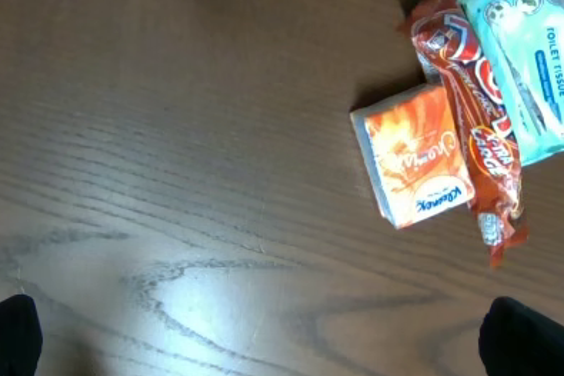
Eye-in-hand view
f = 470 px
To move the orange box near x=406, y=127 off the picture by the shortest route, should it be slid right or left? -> Right
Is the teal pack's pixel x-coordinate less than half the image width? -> No
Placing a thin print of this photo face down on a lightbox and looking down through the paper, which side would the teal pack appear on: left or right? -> Left
